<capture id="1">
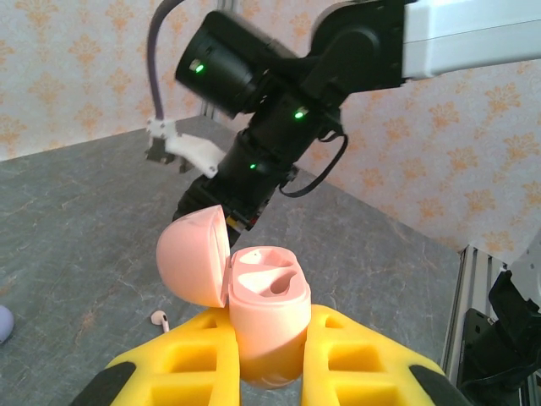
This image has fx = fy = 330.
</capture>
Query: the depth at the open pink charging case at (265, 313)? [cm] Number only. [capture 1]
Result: 7.2
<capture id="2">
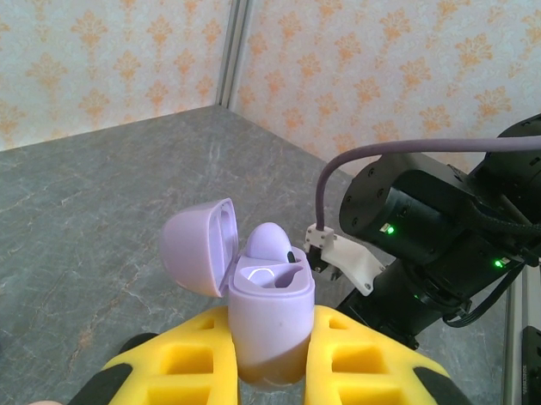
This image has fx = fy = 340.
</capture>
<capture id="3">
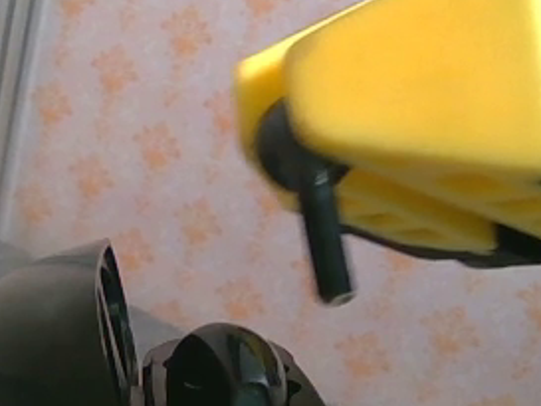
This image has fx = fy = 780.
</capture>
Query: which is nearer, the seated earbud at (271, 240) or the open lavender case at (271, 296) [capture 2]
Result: open lavender case
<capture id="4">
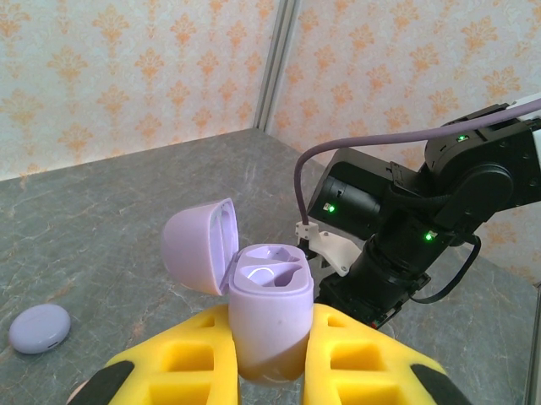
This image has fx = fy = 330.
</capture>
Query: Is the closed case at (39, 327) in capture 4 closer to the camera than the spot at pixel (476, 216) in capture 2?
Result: no
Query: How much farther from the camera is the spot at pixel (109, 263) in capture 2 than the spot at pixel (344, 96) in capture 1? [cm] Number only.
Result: 14.1
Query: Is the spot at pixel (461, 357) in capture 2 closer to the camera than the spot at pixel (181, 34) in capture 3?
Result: yes
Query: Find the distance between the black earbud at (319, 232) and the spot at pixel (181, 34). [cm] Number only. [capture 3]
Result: 71.6
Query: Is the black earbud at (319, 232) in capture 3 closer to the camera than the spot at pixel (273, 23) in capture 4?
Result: yes
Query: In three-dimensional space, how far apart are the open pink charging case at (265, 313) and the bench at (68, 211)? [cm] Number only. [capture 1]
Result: 50.0
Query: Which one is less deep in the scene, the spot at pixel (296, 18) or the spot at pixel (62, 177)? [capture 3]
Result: spot at pixel (296, 18)
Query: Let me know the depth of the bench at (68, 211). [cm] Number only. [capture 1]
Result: 48.0
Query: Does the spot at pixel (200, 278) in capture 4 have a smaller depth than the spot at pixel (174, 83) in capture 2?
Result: yes
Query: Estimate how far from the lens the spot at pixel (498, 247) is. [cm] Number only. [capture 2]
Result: 21.8
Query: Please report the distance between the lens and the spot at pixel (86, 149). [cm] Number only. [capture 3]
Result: 87.3
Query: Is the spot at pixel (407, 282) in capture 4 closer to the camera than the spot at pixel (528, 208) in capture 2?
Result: no
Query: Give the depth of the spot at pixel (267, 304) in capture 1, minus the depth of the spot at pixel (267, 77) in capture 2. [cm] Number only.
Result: -72.7
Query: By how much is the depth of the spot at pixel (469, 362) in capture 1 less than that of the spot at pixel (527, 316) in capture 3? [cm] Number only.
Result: 27.7
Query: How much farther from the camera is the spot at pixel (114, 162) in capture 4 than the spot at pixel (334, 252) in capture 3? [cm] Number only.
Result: 49.0
